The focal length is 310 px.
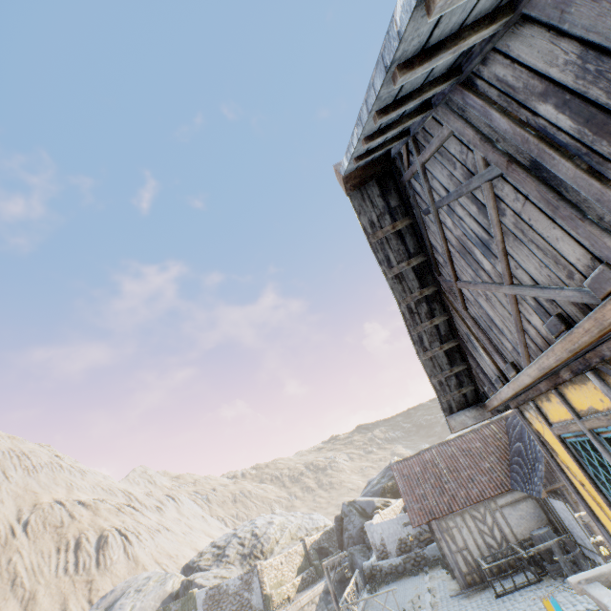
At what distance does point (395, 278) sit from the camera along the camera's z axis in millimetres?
4320

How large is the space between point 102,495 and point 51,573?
105 feet

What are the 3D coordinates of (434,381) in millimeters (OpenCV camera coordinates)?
(2071, 1215, 4891)

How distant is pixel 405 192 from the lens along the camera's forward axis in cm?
389

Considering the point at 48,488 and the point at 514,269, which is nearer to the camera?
the point at 514,269

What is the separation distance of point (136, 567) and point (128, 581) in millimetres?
20531

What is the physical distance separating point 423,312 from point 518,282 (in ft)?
6.67

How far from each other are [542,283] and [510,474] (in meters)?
18.5

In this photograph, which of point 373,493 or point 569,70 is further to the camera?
point 373,493

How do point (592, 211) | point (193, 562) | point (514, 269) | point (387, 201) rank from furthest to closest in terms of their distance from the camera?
point (193, 562) > point (387, 201) > point (514, 269) > point (592, 211)

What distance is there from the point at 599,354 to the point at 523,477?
15594mm

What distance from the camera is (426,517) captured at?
16.0 m

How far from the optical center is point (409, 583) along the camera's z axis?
18.2 meters

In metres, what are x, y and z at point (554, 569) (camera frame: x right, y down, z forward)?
(10.15, 10.77, 12.47)

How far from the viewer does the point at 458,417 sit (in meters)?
5.05

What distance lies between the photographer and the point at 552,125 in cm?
157

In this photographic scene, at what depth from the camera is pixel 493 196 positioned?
7.46 feet

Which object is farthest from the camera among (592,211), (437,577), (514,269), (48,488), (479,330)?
(48,488)

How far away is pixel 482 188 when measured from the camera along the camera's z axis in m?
2.32

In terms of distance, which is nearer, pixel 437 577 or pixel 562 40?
pixel 562 40

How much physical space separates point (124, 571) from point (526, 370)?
220 ft

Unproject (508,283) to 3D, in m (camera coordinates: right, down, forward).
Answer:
(1.73, -0.19, 2.60)

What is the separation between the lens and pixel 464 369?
4.87 m
